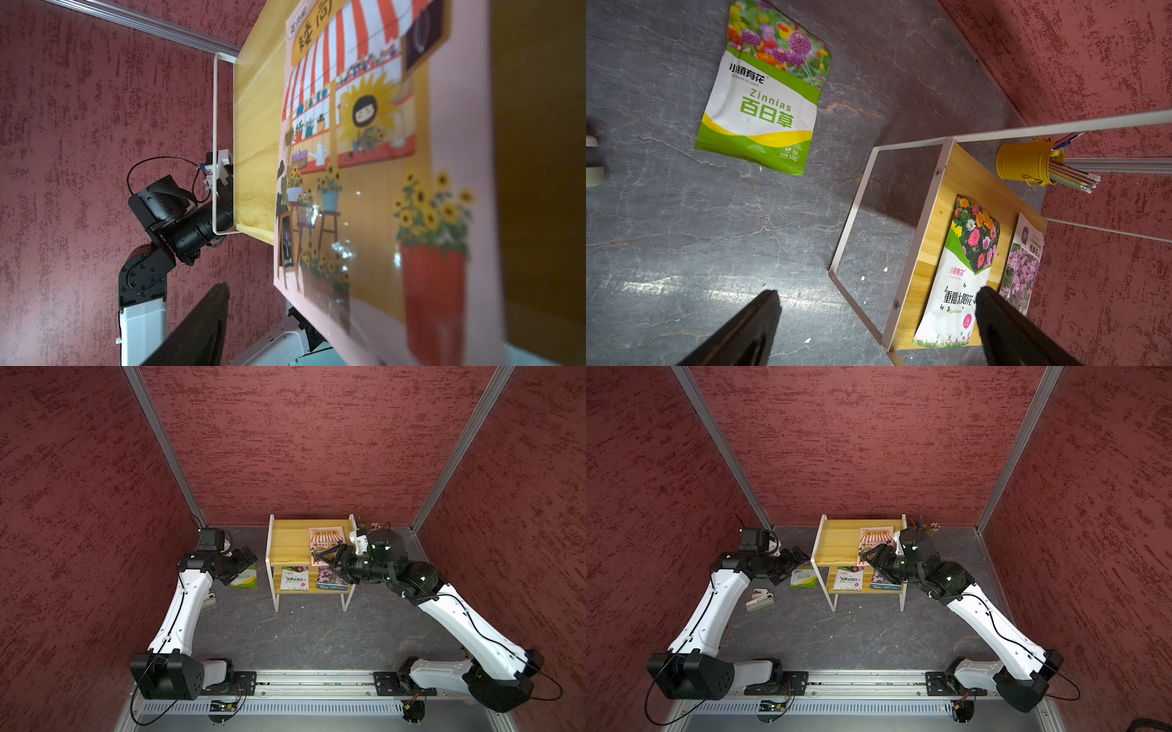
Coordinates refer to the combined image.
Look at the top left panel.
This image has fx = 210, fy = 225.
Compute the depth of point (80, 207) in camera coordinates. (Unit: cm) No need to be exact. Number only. 52
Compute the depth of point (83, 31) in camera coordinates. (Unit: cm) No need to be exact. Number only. 53
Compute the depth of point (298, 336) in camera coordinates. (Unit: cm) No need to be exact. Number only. 41
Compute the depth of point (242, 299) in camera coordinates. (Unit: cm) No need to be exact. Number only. 72
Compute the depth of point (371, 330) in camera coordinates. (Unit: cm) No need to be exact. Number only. 8
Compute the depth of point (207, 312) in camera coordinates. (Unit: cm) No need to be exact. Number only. 8
